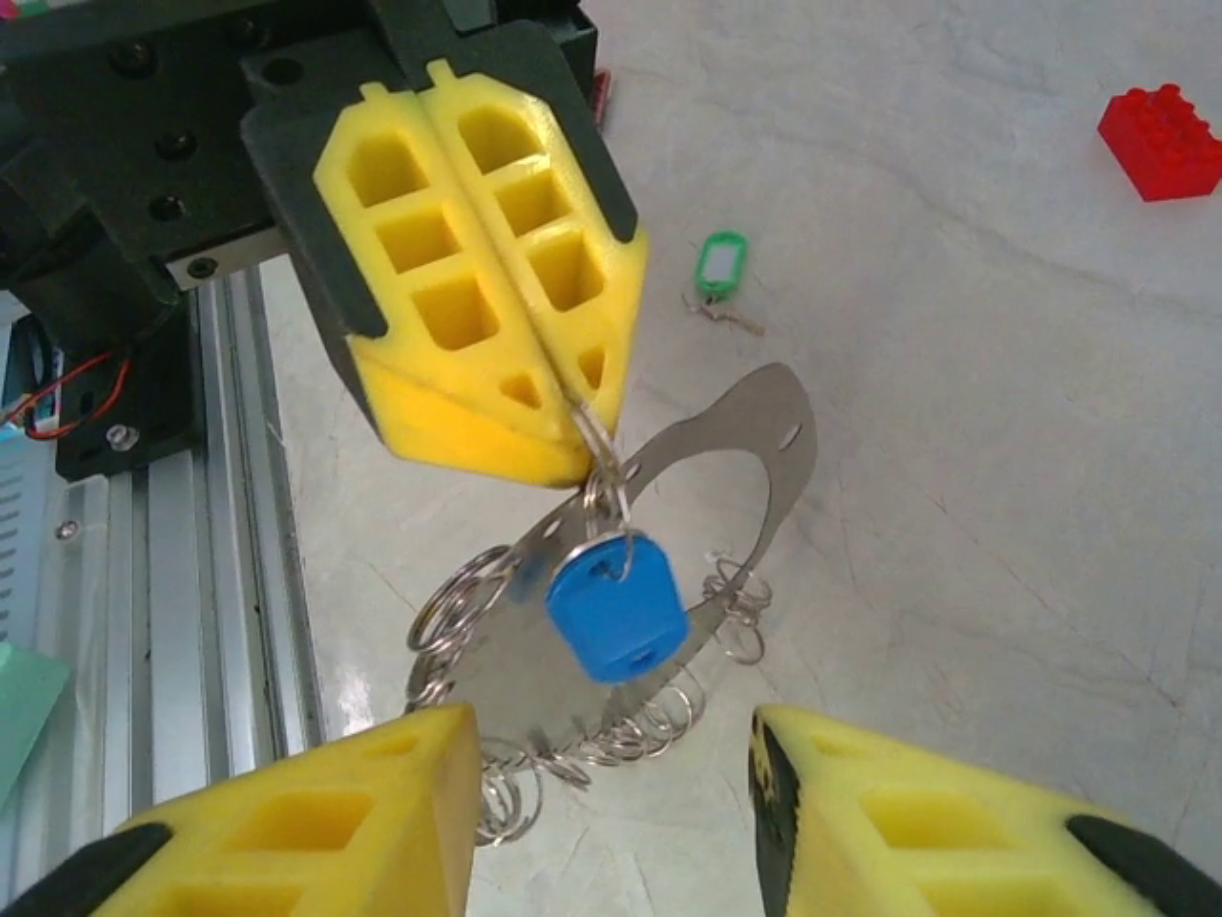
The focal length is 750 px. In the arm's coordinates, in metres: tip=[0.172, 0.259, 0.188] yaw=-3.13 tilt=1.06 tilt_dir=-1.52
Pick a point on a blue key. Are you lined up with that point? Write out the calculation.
Blue key: pixel (617, 604)
Going straight down, the gripper lands at: (662, 886)
Error right in the picture ≈ -0.001 m
Error up in the picture ≈ 0.026 m
Picture right, in the arm's axes = (cos(yaw), sin(yaw)) = (cos(-3.13), sin(-3.13)) = (-1.000, -0.012)
Picture up, in the arm's axes = (-sin(yaw), cos(yaw)) = (0.012, -1.000)
Move = error right × picture right + error up × picture up = -0.001 × (-1.000, -0.012) + 0.026 × (0.012, -1.000) = (0.001, -0.026) m
Target = tip + move = (0.172, 0.259) + (0.001, -0.026) = (0.173, 0.233) m
Distance to move = √(0.001² + (-0.026)²) = 0.026 m
Lined up (within 0.02 m)? 0.026 ≥ 0.02, so no
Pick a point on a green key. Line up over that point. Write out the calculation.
Green key: pixel (720, 264)
Going straight down, the gripper lands at: (662, 886)
Error right in the picture ≈ 0.044 m
Error up in the picture ≈ 0.277 m
Picture right, in the arm's axes = (cos(yaw), sin(yaw)) = (cos(-3.13), sin(-3.13)) = (-1.000, -0.012)
Picture up, in the arm's axes = (-sin(yaw), cos(yaw)) = (0.012, -1.000)
Move = error right × picture right + error up × picture up = 0.044 × (-1.000, -0.012) + 0.277 × (0.012, -1.000) = (-0.041, -0.278) m
Target = tip + move = (0.172, 0.259) + (-0.041, -0.278) = (0.131, -0.019) m
Distance to move = √((-0.041)² + (-0.278)²) = 0.281 m
Lined up already (within 0.02 m)? 0.281 ≥ 0.02, so no
